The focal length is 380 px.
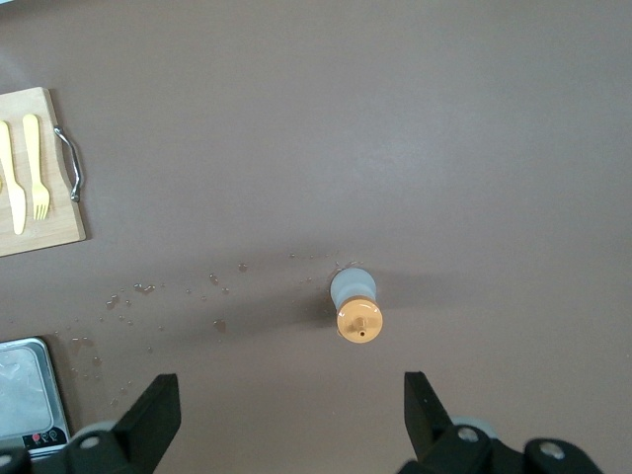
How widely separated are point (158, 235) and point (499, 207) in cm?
53.3

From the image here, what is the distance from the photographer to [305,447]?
63.4 centimetres

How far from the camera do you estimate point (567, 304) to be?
0.591m

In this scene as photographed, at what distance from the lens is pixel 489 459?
9.7cm

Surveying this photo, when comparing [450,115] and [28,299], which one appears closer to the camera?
[450,115]

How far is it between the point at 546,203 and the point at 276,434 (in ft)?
1.859

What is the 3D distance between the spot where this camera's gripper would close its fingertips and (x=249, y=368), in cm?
49.5

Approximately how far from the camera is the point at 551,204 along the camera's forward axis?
577 mm

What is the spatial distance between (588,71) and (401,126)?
0.281m

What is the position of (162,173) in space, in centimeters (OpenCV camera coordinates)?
(-24.5, -10.2, 59.8)

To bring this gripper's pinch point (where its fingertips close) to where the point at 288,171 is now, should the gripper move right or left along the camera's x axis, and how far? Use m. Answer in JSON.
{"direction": "left", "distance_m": 0.035}

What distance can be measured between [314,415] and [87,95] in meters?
0.625

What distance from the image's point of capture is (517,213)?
0.580m

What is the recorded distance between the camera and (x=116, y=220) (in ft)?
1.997

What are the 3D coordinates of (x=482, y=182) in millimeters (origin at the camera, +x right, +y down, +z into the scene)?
(249, -86, 578)

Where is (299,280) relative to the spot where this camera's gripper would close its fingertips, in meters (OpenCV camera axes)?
(-0.019, 0.007, 0.442)

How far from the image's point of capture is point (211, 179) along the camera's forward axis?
595mm

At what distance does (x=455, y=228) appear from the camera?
587mm

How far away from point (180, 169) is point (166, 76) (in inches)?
5.59

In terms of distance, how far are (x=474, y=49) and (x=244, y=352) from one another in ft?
1.915

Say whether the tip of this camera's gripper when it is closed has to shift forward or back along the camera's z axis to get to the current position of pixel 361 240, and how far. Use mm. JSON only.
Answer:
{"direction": "forward", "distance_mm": 431}

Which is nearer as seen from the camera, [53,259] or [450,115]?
[450,115]

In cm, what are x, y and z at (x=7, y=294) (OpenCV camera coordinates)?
(-51.6, 9.3, 62.8)

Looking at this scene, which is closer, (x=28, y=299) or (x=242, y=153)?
(x=242, y=153)

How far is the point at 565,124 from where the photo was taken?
0.563 metres
